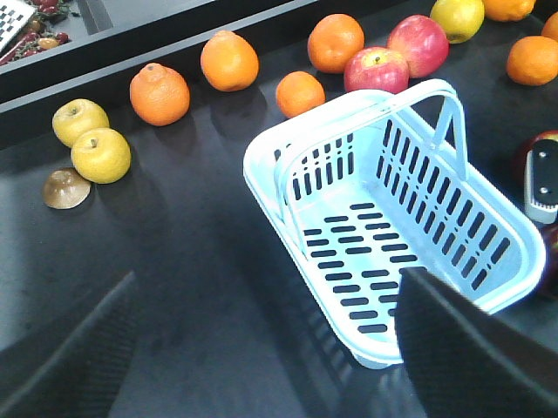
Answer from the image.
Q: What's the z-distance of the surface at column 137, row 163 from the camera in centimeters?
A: 68.5
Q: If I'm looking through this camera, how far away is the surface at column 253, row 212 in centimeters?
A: 60.3
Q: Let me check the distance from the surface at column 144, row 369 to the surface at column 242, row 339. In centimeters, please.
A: 11.6
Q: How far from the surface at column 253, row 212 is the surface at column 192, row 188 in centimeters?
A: 10.5
